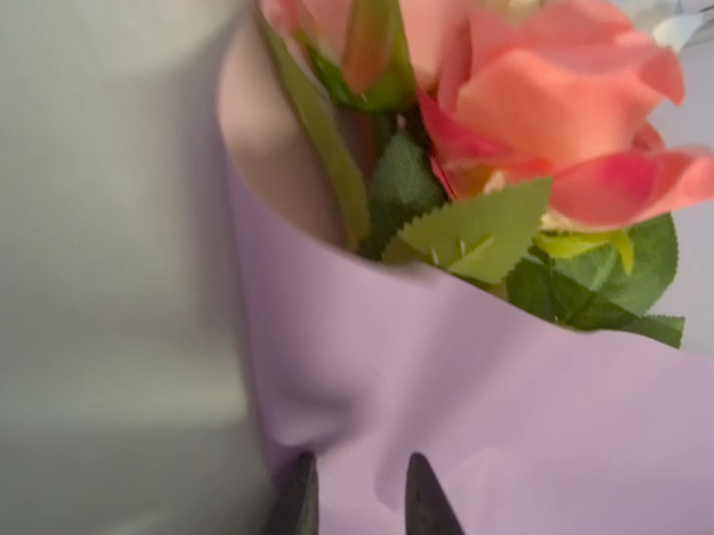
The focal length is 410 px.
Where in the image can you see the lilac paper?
(520,441)

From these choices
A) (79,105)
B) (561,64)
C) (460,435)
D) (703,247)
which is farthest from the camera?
(703,247)

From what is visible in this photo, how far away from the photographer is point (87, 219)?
0.214ft

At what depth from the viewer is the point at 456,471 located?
0.130 m

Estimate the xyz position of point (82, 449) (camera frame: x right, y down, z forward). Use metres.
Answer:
(-0.042, 0.026, 0.065)

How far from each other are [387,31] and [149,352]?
0.072 meters

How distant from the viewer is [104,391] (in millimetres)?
68

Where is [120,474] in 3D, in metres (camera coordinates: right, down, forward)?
(-0.038, 0.031, 0.070)

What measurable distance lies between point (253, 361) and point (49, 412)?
0.120ft

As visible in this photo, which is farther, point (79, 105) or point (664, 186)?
point (664, 186)

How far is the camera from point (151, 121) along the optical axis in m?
0.072

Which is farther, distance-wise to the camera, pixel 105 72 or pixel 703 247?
pixel 703 247

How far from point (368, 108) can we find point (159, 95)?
0.046 m

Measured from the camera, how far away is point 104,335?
0.223 ft

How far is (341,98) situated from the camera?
0.096 meters

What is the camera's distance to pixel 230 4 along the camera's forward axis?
0.085 metres

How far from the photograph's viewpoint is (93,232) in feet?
0.217
